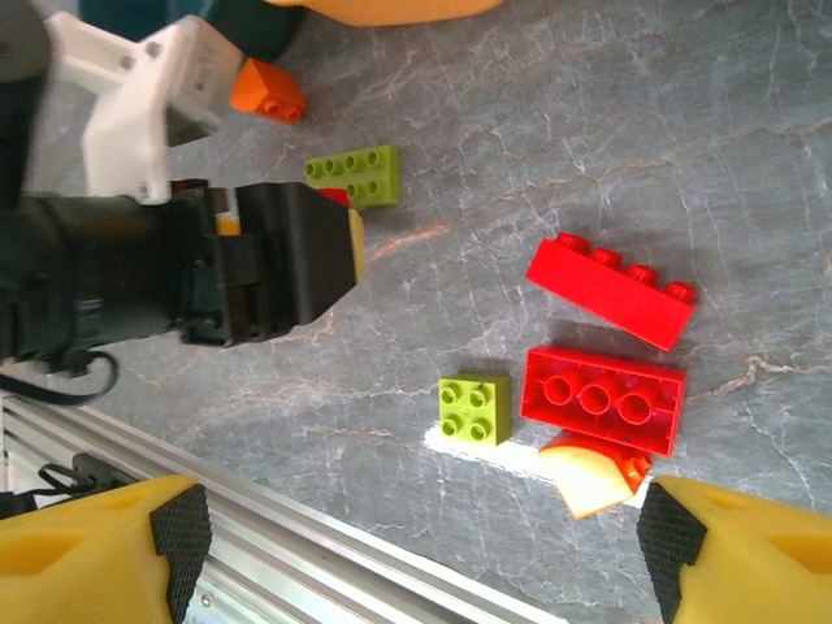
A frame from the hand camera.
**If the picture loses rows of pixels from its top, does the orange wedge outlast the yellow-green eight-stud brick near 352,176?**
yes

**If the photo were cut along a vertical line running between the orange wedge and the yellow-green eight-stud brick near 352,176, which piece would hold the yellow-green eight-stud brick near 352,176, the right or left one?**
left

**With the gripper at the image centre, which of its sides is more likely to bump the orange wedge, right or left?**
right

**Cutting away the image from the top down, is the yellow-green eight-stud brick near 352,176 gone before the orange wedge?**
yes

